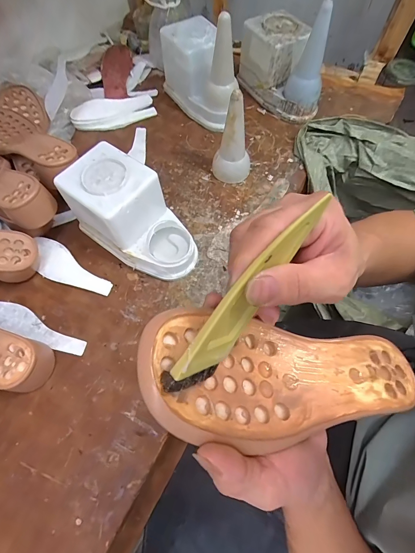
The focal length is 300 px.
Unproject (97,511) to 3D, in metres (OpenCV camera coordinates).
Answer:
(-0.125, 0.268, 0.339)

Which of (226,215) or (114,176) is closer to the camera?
(114,176)

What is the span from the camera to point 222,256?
0.48 metres

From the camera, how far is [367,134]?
581 millimetres

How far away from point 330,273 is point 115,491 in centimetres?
35.8

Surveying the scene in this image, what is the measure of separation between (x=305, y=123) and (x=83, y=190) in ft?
1.56

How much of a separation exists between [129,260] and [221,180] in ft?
0.75

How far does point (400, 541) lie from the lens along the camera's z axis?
23.3cm

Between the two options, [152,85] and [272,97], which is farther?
[152,85]

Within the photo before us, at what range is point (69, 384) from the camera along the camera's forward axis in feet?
1.31

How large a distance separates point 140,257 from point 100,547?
34.6 cm

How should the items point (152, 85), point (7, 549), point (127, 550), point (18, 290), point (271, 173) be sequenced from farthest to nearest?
1. point (152, 85)
2. point (271, 173)
3. point (18, 290)
4. point (127, 550)
5. point (7, 549)

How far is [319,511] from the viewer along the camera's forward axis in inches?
8.63

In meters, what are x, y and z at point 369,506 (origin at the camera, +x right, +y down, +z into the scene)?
(0.156, 0.221, 0.286)

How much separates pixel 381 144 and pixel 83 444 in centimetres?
69.2

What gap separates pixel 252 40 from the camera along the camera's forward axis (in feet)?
1.88

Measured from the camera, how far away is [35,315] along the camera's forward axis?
1.448 ft

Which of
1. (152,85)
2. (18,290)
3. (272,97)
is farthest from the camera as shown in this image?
(152,85)

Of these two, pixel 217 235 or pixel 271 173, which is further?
pixel 271 173

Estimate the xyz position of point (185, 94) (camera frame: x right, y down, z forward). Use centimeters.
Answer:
(-4.5, -37.3, 60.8)

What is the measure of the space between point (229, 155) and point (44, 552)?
0.58m

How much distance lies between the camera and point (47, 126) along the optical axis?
0.56 m

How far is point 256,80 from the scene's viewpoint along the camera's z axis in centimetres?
62.6
